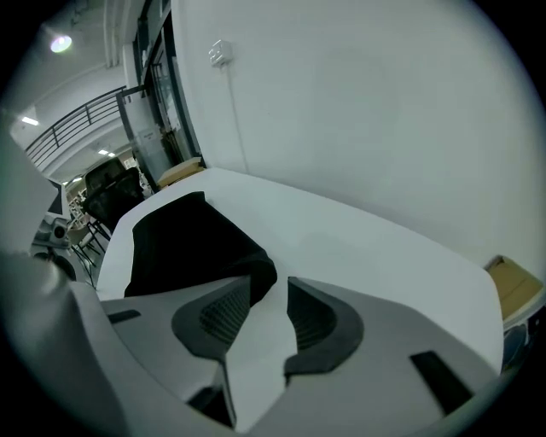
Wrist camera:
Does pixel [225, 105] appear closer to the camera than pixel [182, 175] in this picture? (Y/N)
Y.

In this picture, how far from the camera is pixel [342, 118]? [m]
About 0.243 m.

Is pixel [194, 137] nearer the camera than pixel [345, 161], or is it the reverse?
Pixel [345, 161].

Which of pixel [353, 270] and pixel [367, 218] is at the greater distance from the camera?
Pixel [367, 218].

